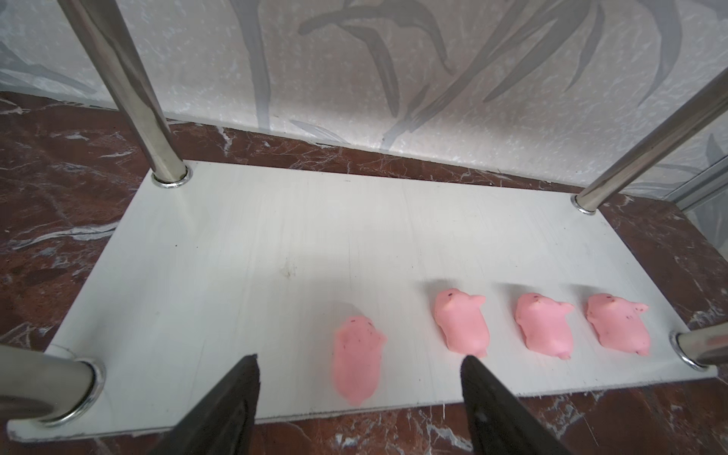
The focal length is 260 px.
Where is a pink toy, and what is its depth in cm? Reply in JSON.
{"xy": [612, 315], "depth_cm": 20.7}
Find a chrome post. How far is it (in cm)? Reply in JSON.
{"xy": [94, 16], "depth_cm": 14.0}
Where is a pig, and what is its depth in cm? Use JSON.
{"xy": [458, 318], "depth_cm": 17.9}
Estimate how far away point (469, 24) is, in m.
0.321
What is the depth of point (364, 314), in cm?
19.3
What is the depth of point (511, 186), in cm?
42.4
